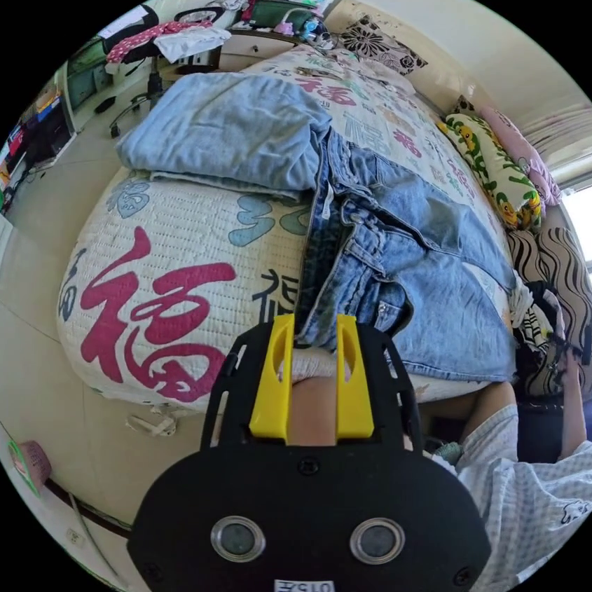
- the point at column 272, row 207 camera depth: 251 mm
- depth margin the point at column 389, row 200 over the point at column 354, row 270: 73 mm
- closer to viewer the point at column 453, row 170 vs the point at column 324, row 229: The point at column 324, row 229
